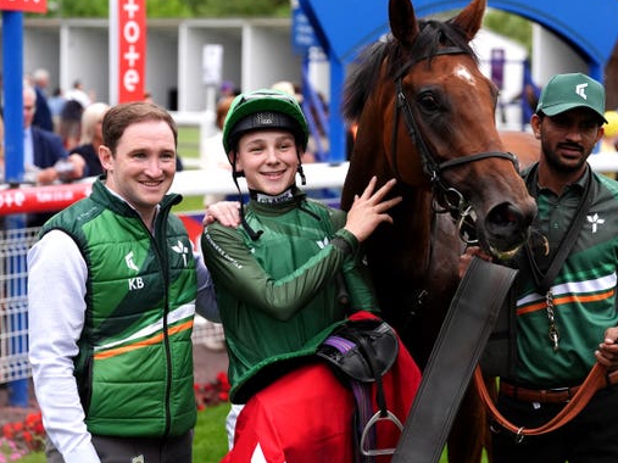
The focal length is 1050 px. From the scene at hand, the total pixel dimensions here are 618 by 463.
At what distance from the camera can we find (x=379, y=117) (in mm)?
3361

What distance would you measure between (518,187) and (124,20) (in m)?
4.55

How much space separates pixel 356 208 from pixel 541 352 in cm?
70

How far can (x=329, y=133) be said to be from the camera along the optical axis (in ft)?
24.1

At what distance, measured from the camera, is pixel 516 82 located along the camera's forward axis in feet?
92.8

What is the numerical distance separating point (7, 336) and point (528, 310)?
3205 millimetres

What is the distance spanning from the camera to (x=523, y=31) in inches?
2196

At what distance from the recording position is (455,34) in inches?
123

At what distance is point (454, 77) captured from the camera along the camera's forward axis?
2.98m

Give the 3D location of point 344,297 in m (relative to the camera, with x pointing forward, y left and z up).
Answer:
(2.95, -0.10, -0.19)

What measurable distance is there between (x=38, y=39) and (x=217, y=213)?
32.2m

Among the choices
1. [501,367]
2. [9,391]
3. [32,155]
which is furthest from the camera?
[32,155]

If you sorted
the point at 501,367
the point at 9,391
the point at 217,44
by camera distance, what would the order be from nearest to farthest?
the point at 501,367, the point at 9,391, the point at 217,44

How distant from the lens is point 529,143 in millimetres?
5863

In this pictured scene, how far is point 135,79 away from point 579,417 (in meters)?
4.39

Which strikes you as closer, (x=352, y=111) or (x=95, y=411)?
(x=95, y=411)

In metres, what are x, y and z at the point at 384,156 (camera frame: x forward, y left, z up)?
(3.34, -0.24, 0.24)

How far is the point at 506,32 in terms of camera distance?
57.0 m

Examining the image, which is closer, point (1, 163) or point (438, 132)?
point (438, 132)

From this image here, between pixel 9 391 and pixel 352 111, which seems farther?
pixel 9 391

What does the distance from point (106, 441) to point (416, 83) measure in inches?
52.3

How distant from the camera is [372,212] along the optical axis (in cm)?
300

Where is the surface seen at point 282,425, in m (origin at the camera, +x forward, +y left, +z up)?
(2.59, 0.07, -0.48)
